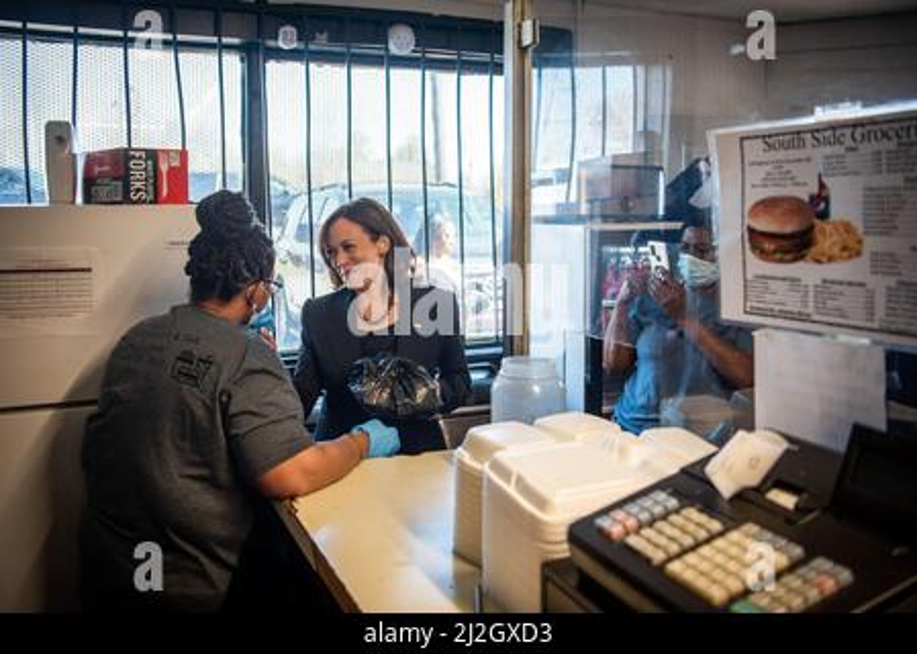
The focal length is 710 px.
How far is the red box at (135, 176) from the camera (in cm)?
200.2
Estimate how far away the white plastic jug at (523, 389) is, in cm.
150.3
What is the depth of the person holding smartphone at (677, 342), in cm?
116.3
